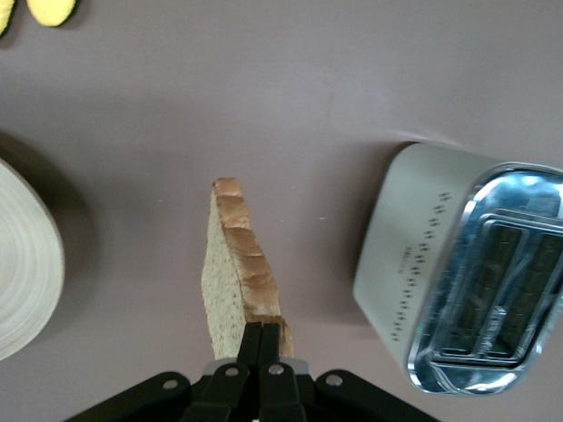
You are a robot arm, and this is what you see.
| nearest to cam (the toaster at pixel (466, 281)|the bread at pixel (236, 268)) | The bread |
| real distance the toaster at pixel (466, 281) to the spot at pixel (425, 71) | 26.5 centimeters |
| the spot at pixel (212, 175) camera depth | 43.4 centimeters |
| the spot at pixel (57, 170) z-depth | 40.5 centimeters |
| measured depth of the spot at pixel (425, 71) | 43.4 centimeters |
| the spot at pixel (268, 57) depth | 40.3 centimeters |
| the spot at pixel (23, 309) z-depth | 41.8 centimeters |
